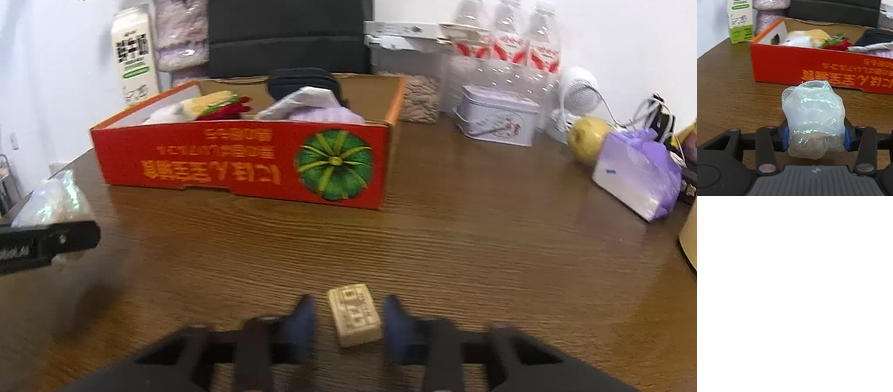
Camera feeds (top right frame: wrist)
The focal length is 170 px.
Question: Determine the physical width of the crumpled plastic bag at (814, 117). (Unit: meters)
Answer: about 0.043 m

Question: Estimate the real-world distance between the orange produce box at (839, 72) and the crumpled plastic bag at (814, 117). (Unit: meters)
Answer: about 0.153 m

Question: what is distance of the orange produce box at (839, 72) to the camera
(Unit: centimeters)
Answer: about 26.1 cm

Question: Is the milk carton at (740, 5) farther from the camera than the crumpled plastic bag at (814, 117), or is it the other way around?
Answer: the milk carton

